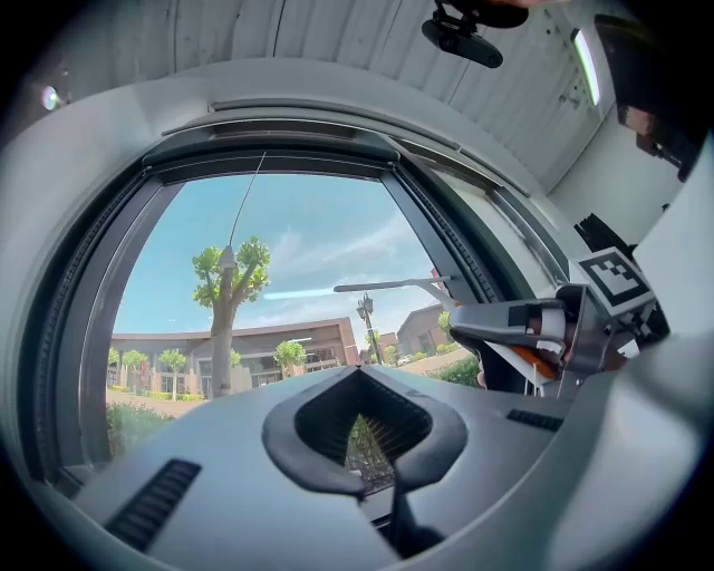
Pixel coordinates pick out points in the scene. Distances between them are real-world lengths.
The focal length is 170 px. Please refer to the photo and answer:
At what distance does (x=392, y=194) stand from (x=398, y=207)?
60 millimetres

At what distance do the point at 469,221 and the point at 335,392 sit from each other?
397 mm

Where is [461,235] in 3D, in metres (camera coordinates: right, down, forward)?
(0.221, -0.102, 0.314)

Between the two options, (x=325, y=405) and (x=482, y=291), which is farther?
(x=482, y=291)

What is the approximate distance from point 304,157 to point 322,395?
53.0 cm

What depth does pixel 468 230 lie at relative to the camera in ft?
1.026

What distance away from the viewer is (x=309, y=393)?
6.9cm

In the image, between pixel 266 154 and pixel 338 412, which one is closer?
pixel 338 412

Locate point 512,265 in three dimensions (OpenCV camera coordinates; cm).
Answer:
(31.2, -3.7, 26.4)

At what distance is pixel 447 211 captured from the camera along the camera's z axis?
35.2 centimetres

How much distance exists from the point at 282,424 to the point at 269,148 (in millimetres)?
556

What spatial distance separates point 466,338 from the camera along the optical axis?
0.152 meters

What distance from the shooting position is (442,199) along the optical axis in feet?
1.194

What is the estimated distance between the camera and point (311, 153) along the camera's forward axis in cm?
39.2

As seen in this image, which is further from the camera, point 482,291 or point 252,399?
point 482,291

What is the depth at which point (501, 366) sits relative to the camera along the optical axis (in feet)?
0.403

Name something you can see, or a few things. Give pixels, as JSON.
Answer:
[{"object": "squeegee", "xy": [391, 287]}]

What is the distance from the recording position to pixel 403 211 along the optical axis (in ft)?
1.490
